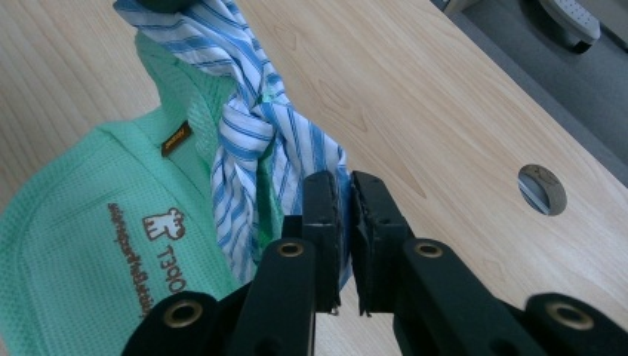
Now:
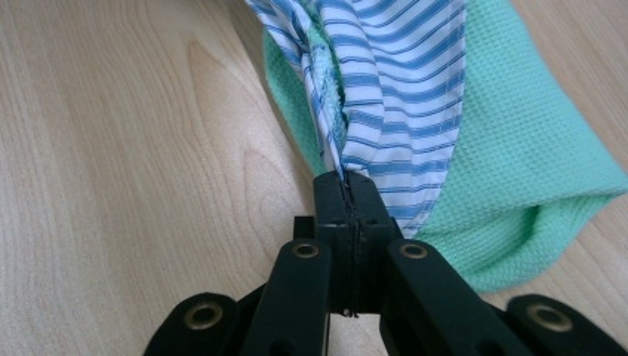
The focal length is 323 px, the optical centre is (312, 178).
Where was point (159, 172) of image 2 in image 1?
out of view
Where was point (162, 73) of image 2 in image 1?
out of view
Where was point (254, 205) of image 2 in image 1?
out of view
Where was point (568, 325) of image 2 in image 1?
on the gripper
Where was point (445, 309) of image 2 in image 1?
on the gripper
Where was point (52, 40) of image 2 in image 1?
out of view
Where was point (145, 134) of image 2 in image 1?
out of view
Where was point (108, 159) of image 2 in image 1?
out of view
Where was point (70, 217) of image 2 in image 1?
out of view
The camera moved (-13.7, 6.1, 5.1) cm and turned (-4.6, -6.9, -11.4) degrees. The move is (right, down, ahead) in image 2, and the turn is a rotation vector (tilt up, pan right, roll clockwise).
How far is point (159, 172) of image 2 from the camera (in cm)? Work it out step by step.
In image 1: out of view, so can't triangulate
Depth ≈ 12.2 cm
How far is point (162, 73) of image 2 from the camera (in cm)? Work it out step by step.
In image 1: out of view, so can't triangulate
Depth ≈ 13.4 cm
